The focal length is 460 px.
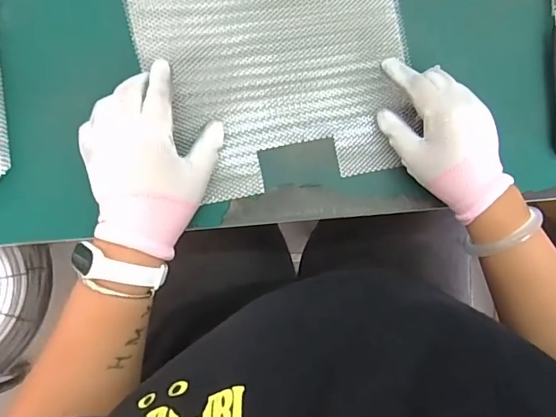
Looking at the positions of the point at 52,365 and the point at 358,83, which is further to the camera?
the point at 358,83

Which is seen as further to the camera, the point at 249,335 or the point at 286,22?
the point at 286,22

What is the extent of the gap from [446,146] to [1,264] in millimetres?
921

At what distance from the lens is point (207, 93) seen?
0.442 meters

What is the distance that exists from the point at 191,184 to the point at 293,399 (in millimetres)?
213

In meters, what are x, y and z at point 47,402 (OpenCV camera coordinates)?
(-0.172, 0.148, 0.381)

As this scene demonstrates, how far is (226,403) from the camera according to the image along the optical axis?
254 millimetres

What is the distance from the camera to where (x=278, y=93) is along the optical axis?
0.448 metres

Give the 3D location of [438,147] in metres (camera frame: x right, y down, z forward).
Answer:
(0.144, -0.054, 0.393)

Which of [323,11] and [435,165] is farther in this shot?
[323,11]

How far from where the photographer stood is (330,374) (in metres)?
0.271

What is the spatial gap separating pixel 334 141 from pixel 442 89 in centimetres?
11.4

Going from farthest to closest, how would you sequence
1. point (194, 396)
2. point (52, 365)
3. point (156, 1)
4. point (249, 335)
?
1. point (156, 1)
2. point (52, 365)
3. point (249, 335)
4. point (194, 396)

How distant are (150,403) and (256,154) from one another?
0.246 meters

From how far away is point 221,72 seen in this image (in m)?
0.445

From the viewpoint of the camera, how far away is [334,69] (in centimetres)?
44.9

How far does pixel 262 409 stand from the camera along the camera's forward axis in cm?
25.1

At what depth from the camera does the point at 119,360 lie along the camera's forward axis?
39.8cm

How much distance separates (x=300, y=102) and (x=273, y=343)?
24.7 cm

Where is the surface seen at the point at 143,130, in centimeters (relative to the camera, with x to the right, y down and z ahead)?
(-10.5, -6.3, 38.8)

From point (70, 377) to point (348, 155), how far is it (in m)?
0.301

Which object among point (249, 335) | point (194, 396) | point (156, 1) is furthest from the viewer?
point (156, 1)

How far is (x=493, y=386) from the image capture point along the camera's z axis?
0.259 meters
